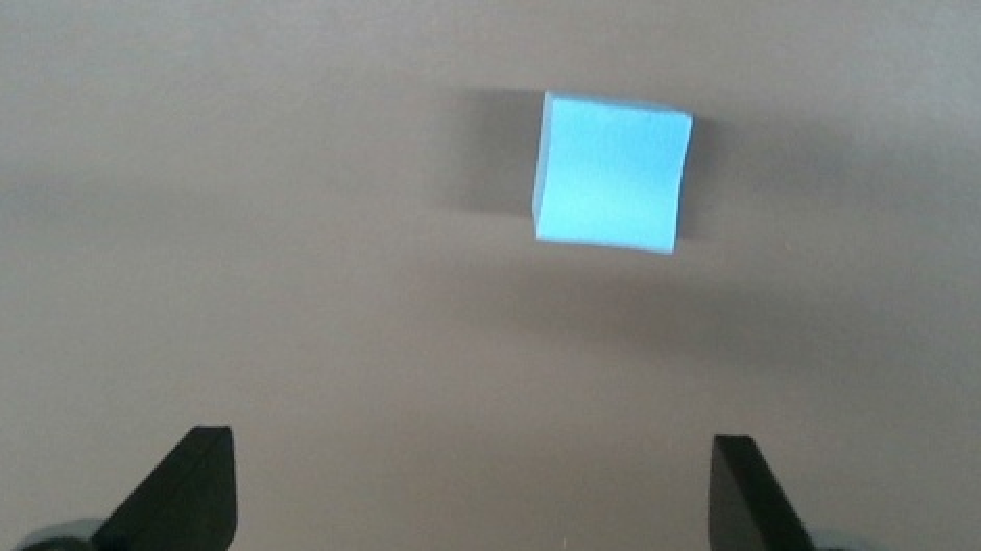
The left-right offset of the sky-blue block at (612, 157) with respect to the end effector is 4.7 centimeters to the right.
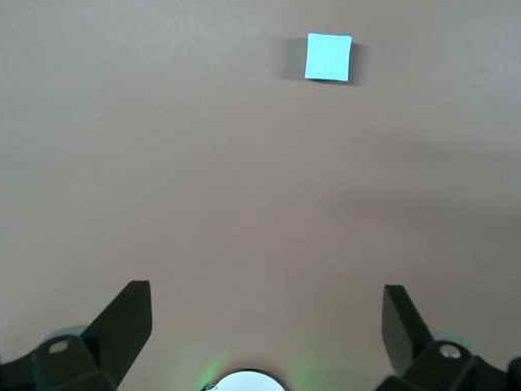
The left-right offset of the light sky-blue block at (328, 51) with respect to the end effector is 5.8 centimeters to the right.
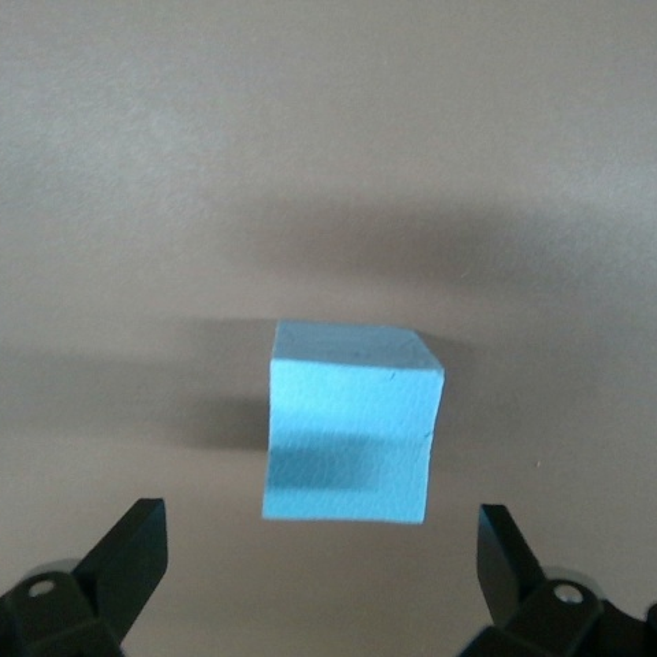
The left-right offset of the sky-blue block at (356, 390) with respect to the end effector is 1.0 centimeters to the right.
